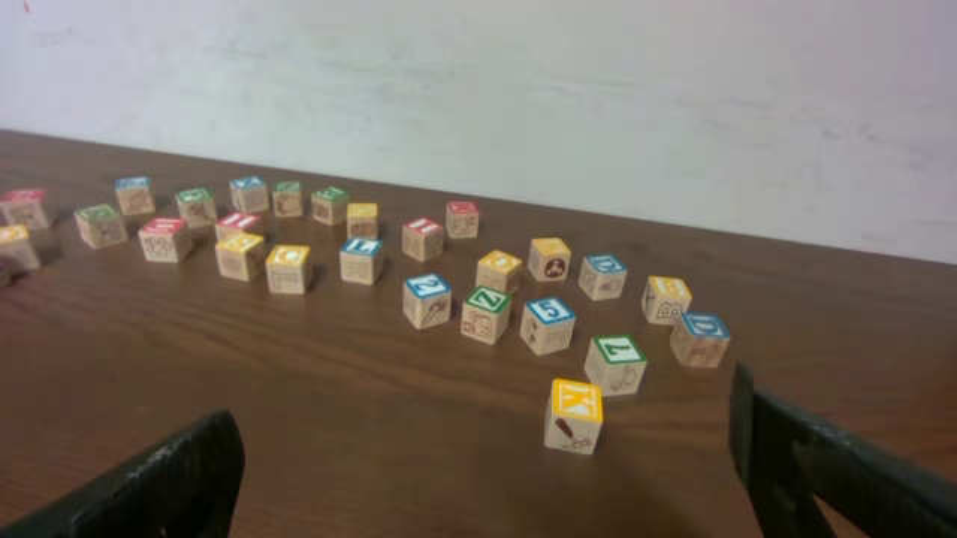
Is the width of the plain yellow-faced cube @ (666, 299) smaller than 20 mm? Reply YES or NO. NO
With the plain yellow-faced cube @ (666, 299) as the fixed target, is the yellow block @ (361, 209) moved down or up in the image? down
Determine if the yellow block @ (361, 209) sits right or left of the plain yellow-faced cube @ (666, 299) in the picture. left
